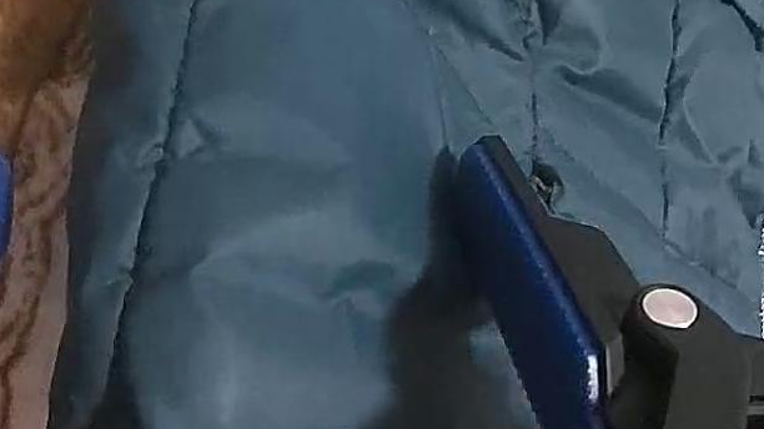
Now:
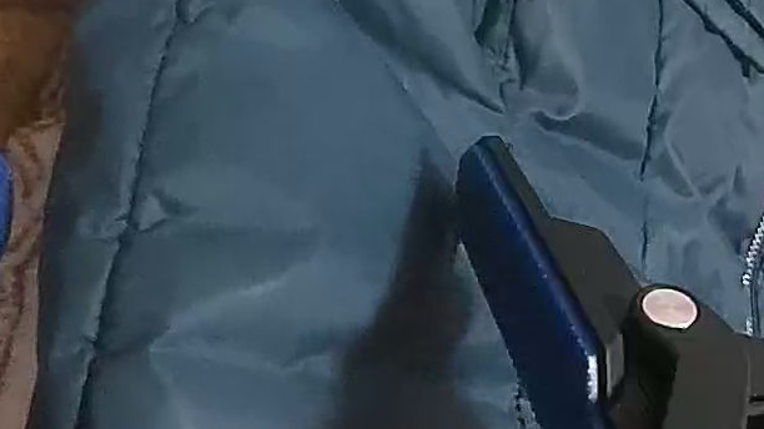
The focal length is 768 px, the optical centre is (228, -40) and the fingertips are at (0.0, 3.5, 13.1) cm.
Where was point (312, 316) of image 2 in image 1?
[348, 251]
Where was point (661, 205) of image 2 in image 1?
[680, 167]
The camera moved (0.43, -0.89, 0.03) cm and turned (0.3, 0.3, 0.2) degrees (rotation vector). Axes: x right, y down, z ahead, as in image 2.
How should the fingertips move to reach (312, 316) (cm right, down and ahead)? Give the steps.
In image 1: (348, 251)
Lens distortion: too large to triangulate
Depth ≈ 9.3 cm
Right of the camera ≈ 1.1 cm
Down from the camera ≈ 4.7 cm
From the fingertips = (right, down, depth) − fingertips = (1.1, 4.7, 9.3) − (0.0, 3.5, 13.1) = (1.1, 1.2, -3.8) cm
Is that point where the fingertips would close? maybe
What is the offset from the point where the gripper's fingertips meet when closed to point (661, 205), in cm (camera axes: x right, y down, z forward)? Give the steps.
In image 1: (680, 167)
Lens distortion: too large to triangulate
Depth ≈ 17.4 cm
Right of the camera ≈ 11.6 cm
Down from the camera ≈ 6.5 cm
From the fingertips = (right, down, depth) − fingertips = (11.6, 6.5, 17.4) − (0.0, 3.5, 13.1) = (11.6, 3.0, 4.3) cm
Is that point where the fingertips would close? no
